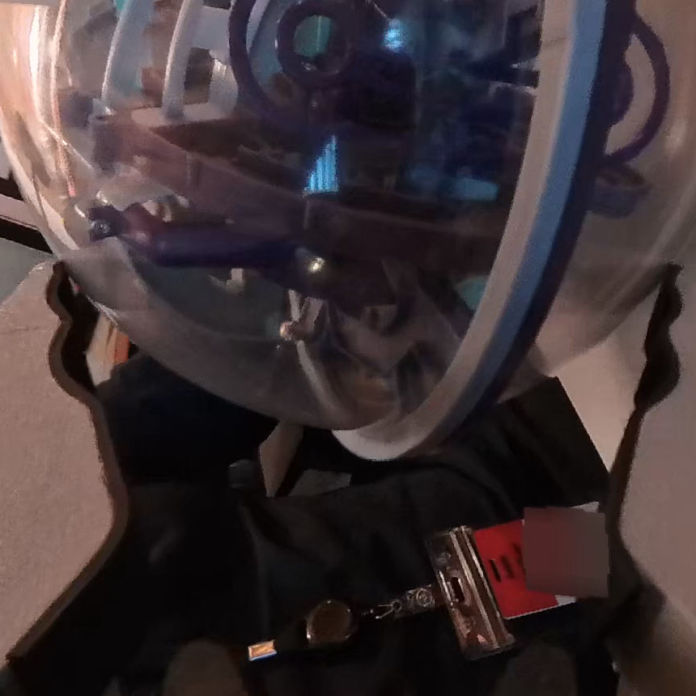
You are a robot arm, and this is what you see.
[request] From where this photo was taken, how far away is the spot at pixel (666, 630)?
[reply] 6.5 centimetres
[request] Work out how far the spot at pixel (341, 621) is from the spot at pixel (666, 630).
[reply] 32.8 centimetres
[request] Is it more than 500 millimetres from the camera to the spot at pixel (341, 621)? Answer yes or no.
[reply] No
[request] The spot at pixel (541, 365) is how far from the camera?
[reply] 10.9 centimetres
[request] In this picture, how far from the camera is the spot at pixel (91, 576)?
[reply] 6.9 centimetres
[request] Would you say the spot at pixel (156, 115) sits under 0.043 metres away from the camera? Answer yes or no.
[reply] No
